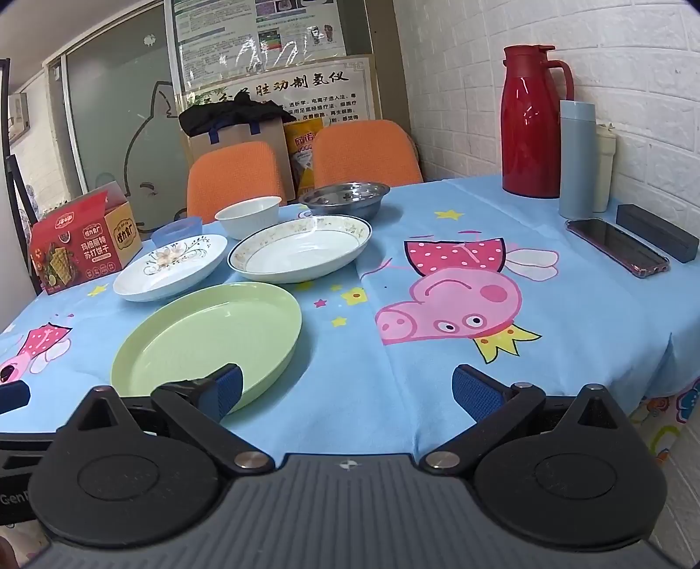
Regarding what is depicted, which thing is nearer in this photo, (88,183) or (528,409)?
(528,409)

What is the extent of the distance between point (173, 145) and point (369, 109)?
998 millimetres

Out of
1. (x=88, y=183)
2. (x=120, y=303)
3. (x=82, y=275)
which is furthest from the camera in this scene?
(x=88, y=183)

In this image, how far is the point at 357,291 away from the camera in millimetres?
324

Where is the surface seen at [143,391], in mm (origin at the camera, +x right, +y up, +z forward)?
(-174, -90, 225)

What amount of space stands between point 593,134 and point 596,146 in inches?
0.88

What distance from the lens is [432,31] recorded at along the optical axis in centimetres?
90.1

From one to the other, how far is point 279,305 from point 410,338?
13.1 centimetres

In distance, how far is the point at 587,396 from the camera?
0.231 ft

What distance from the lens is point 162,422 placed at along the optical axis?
0.239 ft

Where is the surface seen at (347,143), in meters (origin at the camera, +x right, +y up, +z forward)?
(-0.010, 0.488, 1.060)

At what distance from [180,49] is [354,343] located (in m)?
1.681

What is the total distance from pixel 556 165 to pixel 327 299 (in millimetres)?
498

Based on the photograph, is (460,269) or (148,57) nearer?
(460,269)

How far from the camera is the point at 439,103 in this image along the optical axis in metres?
1.059

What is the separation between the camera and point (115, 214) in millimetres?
500

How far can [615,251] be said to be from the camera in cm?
30.2

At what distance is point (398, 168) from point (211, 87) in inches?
39.43

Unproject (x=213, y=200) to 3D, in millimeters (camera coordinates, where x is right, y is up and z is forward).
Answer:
(-473, 291, 1036)

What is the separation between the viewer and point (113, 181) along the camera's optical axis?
510 mm

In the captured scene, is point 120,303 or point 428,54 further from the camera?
point 428,54

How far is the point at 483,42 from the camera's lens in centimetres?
65.5

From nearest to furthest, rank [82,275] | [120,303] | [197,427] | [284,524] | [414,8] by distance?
1. [284,524]
2. [197,427]
3. [120,303]
4. [82,275]
5. [414,8]
